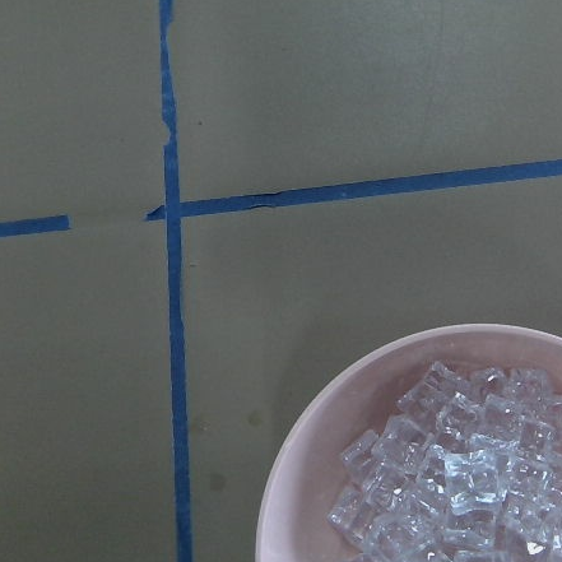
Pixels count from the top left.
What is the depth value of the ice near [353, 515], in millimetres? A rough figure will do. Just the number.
317
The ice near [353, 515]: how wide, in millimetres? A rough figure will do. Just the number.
22
